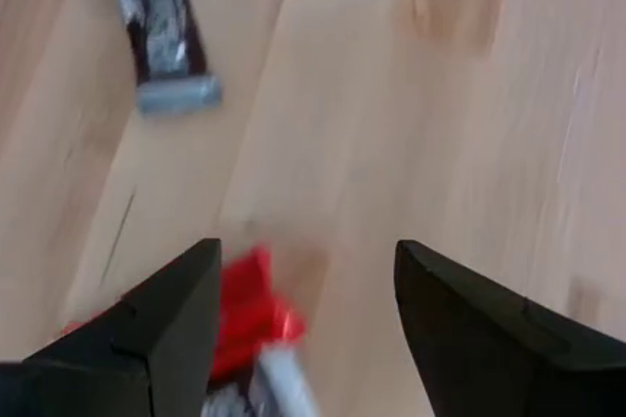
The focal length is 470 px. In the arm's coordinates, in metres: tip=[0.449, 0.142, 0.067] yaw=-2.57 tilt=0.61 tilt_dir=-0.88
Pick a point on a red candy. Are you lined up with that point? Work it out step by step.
Red candy: at (244, 323)
Where the gripper would land, going straight down: (317, 281)
Offset right in the image ≈ -0.024 m
Offset up in the image ≈ -0.015 m
Image right, in the arm's axes = (cos(yaw), sin(yaw)) = (cos(-2.57), sin(-2.57)) = (-0.841, -0.541)
Image up, in the arm's axes = (-sin(yaw), cos(yaw)) = (0.541, -0.841)
Move = offset right · image right + offset up · image up = -0.024 · (-0.841, -0.541) + (-0.015) · (0.541, -0.841) = (0.012, 0.026) m
Goal = tip + move = (0.449, 0.142) + (0.012, 0.026) = (0.461, 0.168) m
Length of the move = √(0.012² + 0.026²) = 0.029 m
Lined up (within 0.02 m)? 0.029 ≥ 0.02, so no
